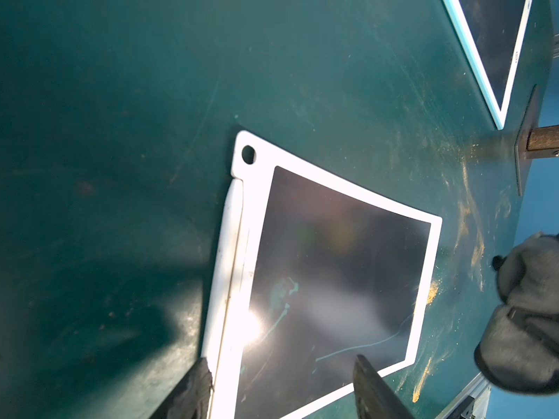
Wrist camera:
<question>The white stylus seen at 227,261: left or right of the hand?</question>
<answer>left</answer>
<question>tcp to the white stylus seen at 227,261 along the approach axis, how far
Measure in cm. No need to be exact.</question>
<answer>around 3 centimetres</answer>
